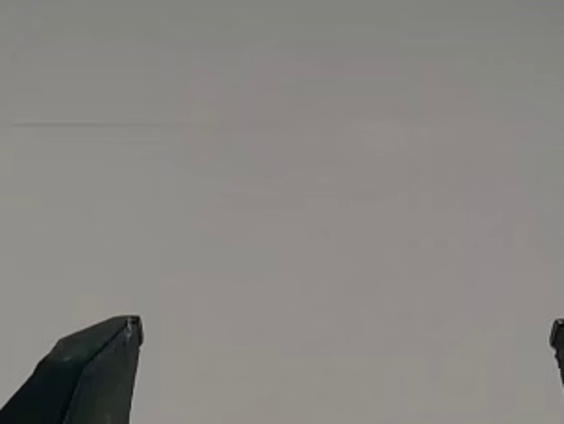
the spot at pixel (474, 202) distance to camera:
0.373 m
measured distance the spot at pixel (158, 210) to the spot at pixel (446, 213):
0.143 m
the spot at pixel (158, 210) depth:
0.363 m
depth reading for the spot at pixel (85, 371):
0.096 m
